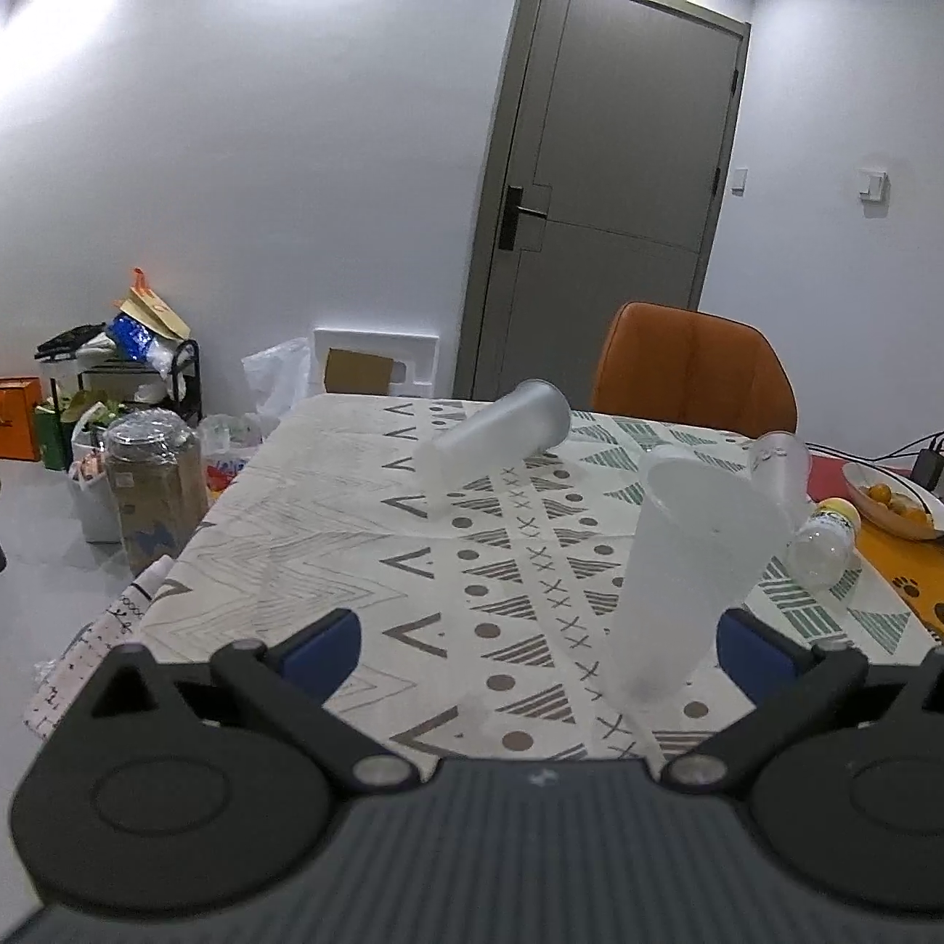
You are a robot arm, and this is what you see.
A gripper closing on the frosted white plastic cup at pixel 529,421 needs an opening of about 6.3 cm.
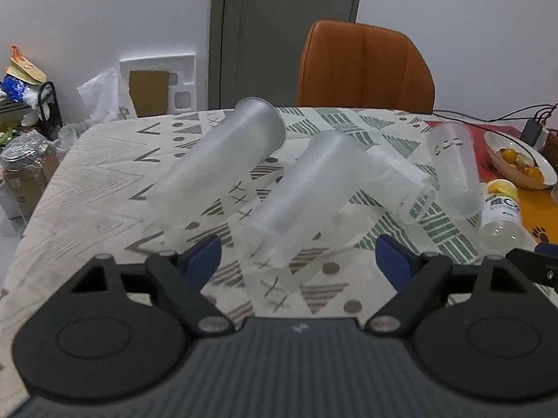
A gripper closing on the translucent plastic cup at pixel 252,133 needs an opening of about 6.2 cm.
